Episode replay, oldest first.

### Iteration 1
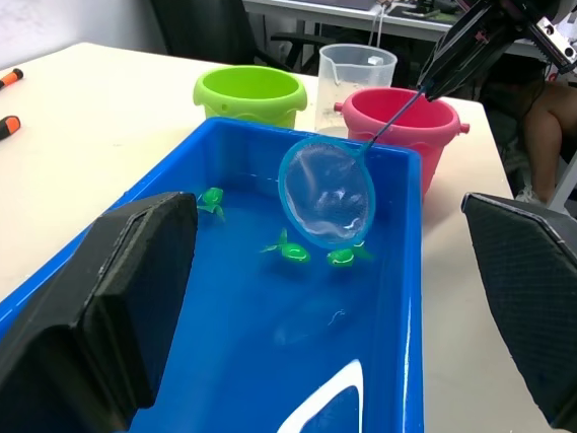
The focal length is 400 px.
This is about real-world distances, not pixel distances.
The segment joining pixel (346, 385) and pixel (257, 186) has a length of 20.5 centimetres.

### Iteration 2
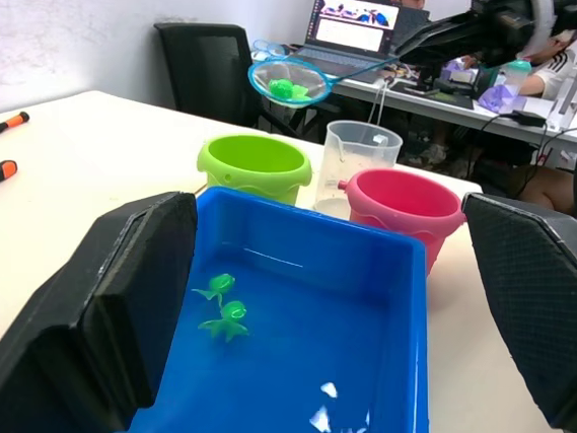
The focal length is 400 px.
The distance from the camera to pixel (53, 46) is 72.9 centimetres.
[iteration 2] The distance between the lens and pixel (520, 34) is 30.8 centimetres.

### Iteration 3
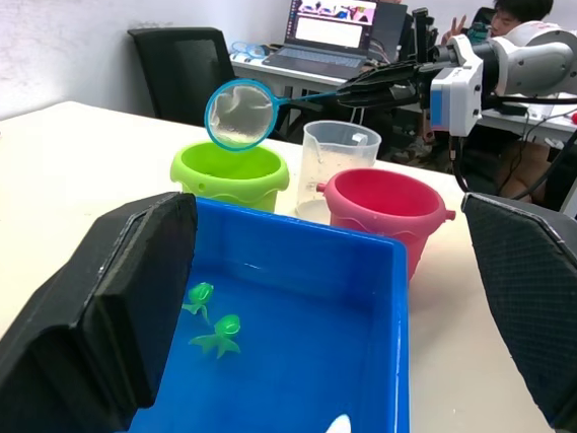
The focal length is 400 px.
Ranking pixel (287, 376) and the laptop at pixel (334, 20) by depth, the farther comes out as the laptop at pixel (334, 20).
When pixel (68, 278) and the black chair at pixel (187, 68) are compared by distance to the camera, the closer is pixel (68, 278).
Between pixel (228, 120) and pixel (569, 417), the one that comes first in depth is pixel (569, 417).
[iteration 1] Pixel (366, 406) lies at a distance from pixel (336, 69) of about 35.2 centimetres.
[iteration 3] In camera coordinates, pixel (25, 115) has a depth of 70.5 centimetres.
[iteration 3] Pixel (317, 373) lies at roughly 26.9 centimetres from the camera.
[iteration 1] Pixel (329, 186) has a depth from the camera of 28.3 centimetres.
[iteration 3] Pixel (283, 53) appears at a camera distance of 144.0 centimetres.
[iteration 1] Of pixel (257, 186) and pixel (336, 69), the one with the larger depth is pixel (336, 69).
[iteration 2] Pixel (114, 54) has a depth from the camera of 85.2 centimetres.
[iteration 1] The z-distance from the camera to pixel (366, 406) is 21.2 centimetres.
